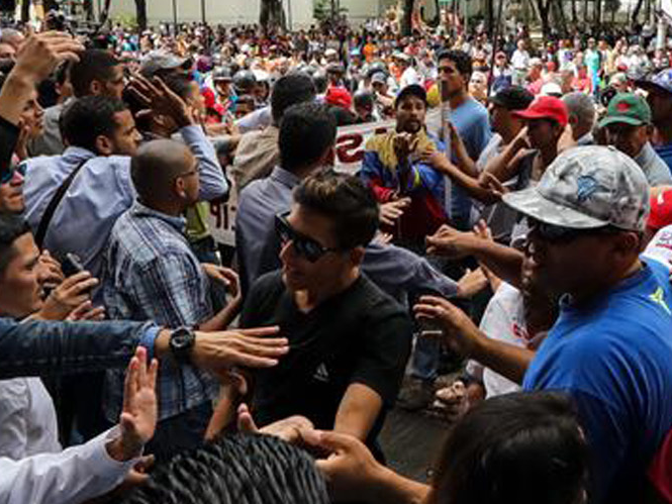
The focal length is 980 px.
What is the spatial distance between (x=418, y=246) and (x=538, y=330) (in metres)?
2.64

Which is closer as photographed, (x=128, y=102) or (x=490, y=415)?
(x=490, y=415)

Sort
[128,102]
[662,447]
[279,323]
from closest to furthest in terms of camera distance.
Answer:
[662,447], [279,323], [128,102]

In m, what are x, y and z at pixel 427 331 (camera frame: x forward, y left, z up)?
(5.27, -0.50, -0.43)

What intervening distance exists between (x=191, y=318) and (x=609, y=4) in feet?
176

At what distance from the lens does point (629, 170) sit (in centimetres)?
240

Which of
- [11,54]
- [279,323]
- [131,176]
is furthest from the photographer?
[11,54]

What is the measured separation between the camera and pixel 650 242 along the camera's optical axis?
337 centimetres

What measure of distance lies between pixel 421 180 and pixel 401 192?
0.17 m

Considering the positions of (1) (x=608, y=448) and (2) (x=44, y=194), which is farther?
(2) (x=44, y=194)

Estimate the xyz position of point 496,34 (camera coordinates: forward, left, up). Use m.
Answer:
(30.24, -5.03, 6.78)

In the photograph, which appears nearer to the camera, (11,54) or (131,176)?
(131,176)

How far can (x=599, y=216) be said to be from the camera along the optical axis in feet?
7.68

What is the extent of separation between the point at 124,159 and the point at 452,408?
1.86 meters

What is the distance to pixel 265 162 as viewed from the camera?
588 centimetres

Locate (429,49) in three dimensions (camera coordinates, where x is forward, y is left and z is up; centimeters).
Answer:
(2852, -277, 590)

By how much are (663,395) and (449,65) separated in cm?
498

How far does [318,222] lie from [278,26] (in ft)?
120

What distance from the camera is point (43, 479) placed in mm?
2310

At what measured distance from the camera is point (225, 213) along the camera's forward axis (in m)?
6.06

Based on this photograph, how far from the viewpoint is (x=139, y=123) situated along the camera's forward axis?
5.77m

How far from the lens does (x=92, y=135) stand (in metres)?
4.65

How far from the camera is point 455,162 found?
20.5ft
